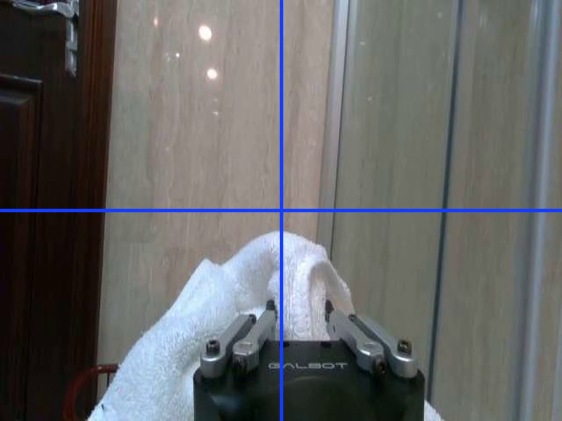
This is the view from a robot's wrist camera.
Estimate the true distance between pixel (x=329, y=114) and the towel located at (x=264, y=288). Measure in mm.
584
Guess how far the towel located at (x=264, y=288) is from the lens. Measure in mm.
205
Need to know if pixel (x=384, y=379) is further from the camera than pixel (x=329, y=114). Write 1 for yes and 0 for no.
0
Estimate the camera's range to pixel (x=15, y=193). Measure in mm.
686
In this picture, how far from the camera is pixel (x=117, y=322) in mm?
646
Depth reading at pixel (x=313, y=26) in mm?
731
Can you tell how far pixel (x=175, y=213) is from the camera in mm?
668
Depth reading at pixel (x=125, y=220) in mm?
645
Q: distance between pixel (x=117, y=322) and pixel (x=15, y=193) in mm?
355
